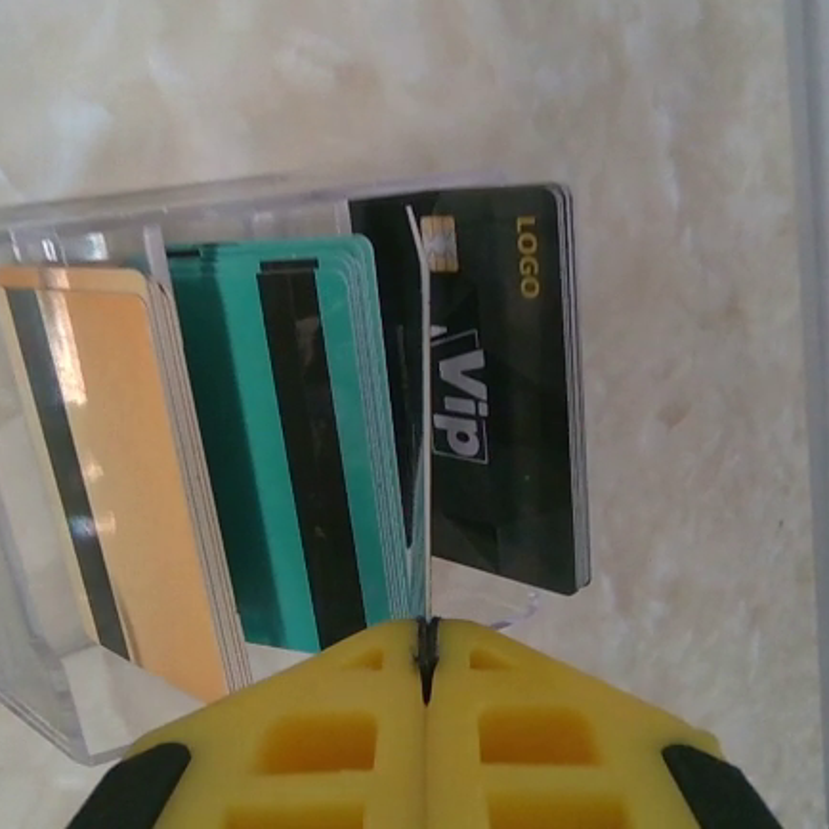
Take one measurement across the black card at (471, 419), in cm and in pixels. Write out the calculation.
True size ≈ 8.3 cm
Edge pixels: (459, 189), (480, 568)
Size in the image = √((480 - 459)² + (568 - 189)²) = 380 px
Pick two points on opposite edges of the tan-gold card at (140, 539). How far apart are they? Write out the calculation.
True size ≈ 8.7 cm
Edge pixels: (67, 268), (181, 688)
Size in the image = √((181 - 67)² + (688 - 268)²) = 435 px
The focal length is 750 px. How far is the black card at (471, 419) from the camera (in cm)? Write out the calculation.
Depth = focal length × true size / size in the image = 750 × 8.3 / 380 = 16.4 cm
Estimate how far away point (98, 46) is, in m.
0.161
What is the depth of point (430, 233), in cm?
14.9
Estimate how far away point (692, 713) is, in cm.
33.9
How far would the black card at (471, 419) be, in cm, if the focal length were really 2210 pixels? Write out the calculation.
Depth = focal length × true size / size in the image = 2210 × 8.3 / 380 = 48.3 cm
